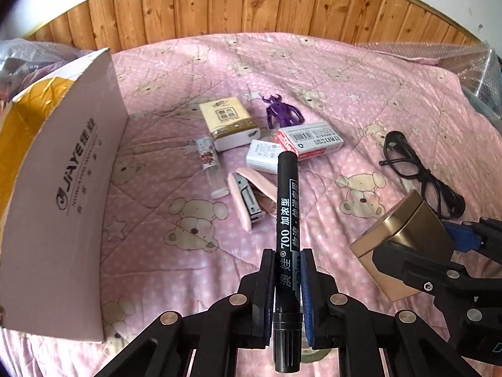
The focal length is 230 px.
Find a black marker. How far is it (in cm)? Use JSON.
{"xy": [287, 322], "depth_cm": 10.0}
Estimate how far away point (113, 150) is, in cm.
21.6
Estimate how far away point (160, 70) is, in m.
0.345
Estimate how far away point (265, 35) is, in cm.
46.4
